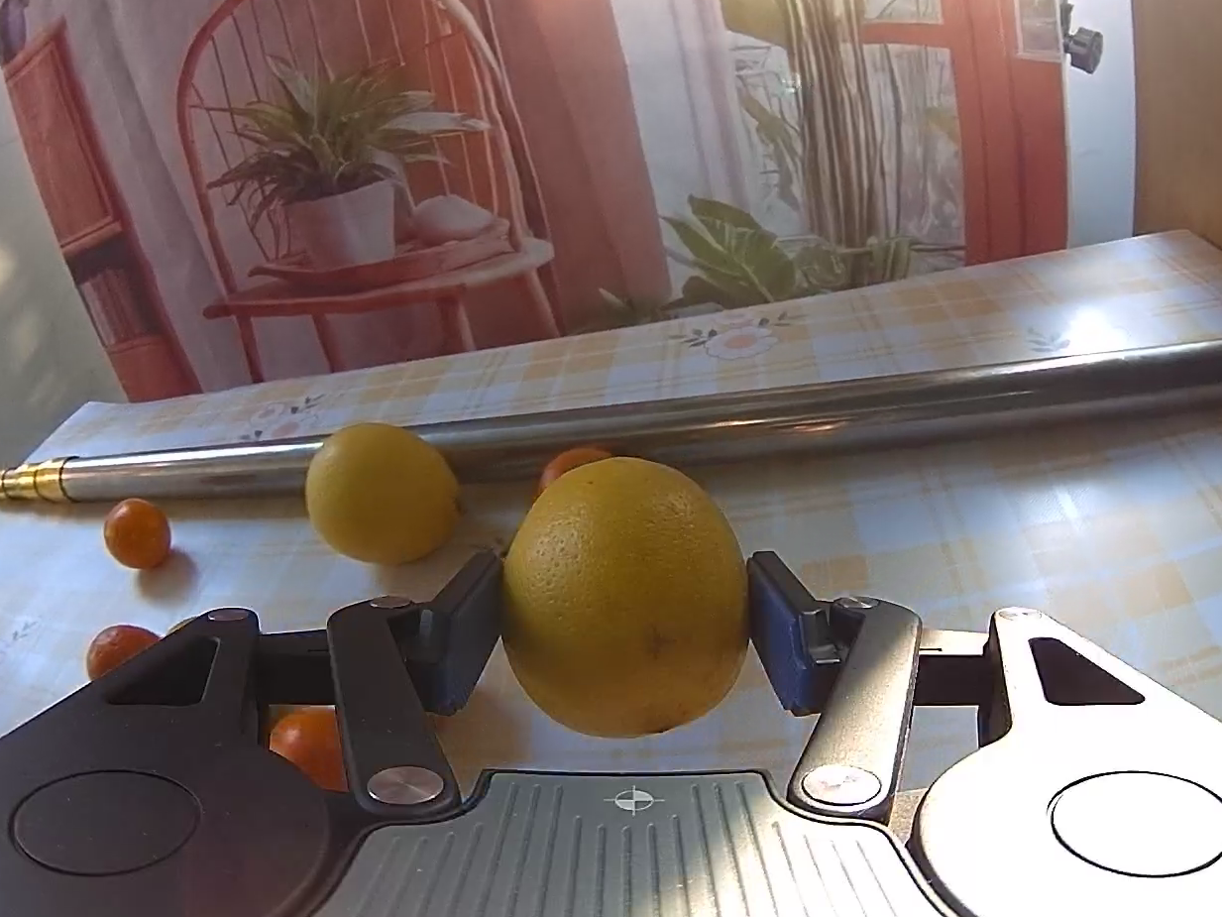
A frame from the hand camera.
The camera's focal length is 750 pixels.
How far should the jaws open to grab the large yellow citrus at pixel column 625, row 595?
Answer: Approx. 4.2 centimetres.
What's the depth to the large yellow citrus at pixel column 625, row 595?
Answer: Approx. 11.5 centimetres.
